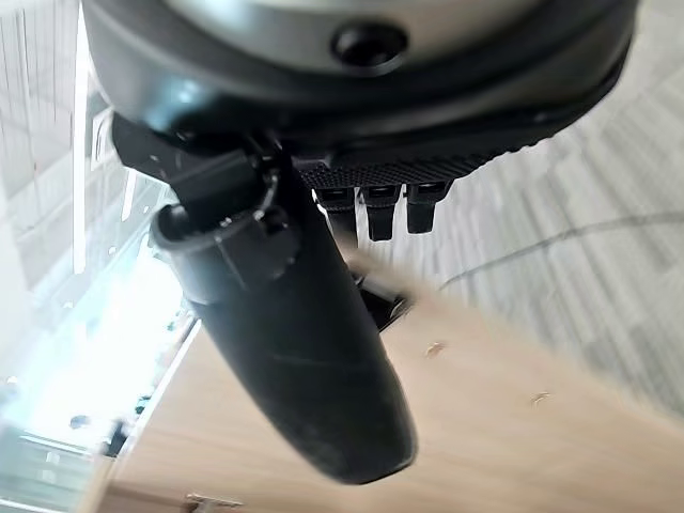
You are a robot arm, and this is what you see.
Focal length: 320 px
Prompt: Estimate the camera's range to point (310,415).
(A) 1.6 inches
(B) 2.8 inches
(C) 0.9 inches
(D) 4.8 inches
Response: B

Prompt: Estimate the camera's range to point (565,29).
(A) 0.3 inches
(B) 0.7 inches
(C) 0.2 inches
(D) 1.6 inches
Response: D

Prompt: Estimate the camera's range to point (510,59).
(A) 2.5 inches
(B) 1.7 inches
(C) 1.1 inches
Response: B

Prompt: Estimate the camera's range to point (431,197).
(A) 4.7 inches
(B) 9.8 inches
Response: A

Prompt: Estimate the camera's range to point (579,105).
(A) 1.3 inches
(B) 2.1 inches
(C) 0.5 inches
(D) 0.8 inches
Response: B

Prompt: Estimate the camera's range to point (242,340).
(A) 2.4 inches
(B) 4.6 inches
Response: A

